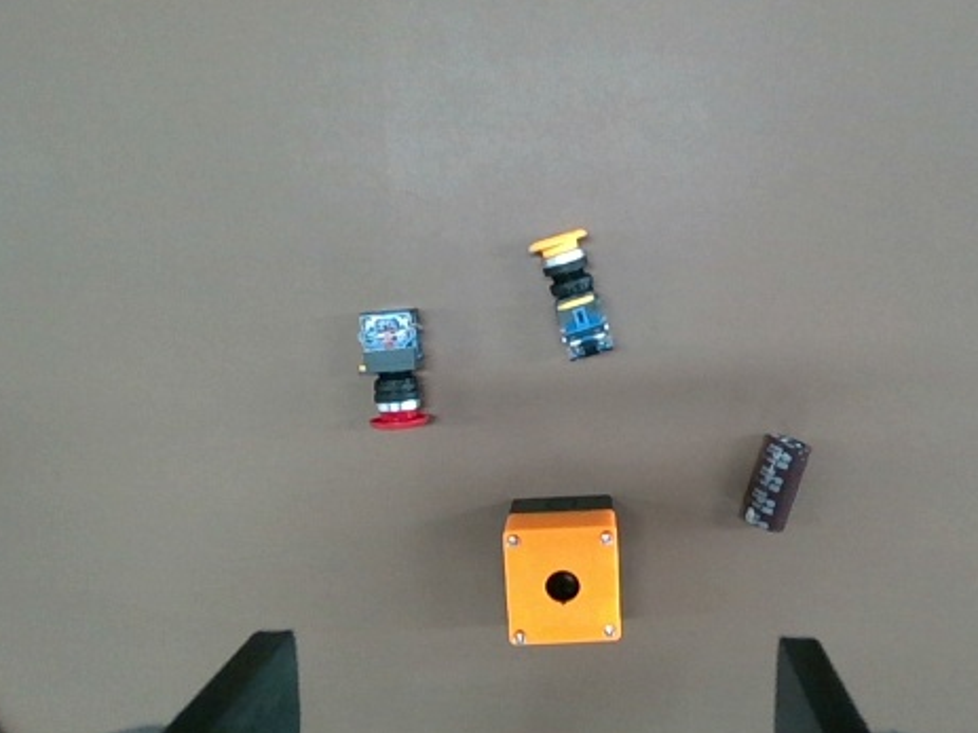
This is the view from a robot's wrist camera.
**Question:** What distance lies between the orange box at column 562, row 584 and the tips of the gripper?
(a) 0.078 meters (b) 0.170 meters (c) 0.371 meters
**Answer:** (c)

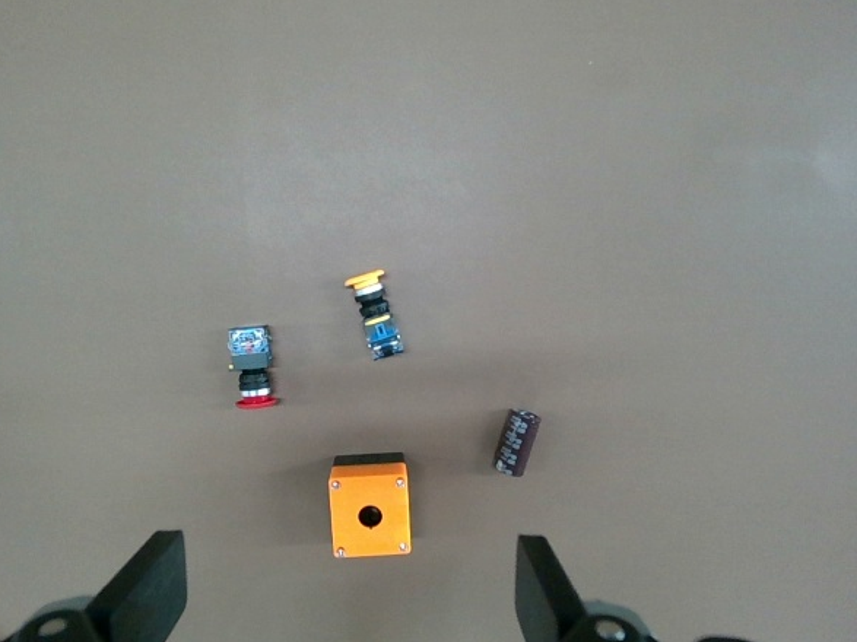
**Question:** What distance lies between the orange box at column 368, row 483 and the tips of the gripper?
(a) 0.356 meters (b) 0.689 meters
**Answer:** (a)

